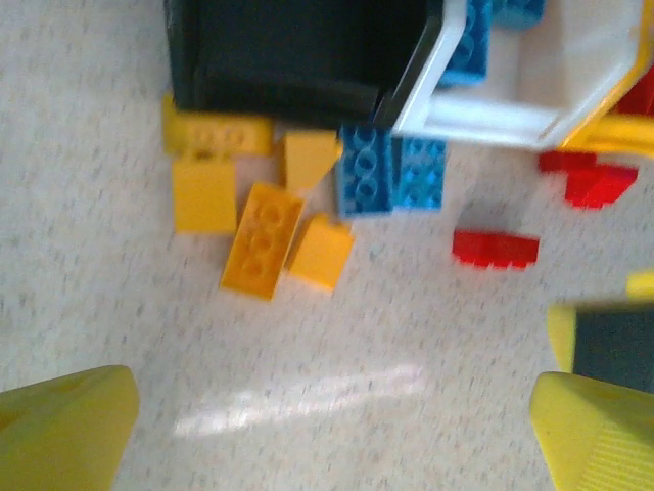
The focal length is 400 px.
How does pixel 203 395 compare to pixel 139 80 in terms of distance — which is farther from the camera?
pixel 203 395

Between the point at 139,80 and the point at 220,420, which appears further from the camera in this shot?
the point at 220,420

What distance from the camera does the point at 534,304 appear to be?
0.317m

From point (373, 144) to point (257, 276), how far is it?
0.344 feet

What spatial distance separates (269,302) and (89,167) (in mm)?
129

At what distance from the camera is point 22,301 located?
216mm

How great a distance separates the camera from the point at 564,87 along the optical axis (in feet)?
0.818

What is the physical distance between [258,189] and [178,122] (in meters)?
0.055

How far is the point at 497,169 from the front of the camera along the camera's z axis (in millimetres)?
292

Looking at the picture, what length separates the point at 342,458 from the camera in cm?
28.3

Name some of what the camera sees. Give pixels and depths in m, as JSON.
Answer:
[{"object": "white bin", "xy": [531, 76], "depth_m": 0.276}]

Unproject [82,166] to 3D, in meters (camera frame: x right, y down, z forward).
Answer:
(-0.134, -0.043, 0.216)

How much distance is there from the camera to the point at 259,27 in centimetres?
22.9

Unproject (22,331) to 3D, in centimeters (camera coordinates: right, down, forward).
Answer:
(-16.8, 4.8, 21.7)

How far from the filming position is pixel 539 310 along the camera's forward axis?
0.319 m

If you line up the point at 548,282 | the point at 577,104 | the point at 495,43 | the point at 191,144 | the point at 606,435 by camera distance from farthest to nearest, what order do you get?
the point at 548,282 > the point at 495,43 > the point at 577,104 > the point at 191,144 > the point at 606,435

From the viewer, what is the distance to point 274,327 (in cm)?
25.8

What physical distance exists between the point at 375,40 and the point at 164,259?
0.178m
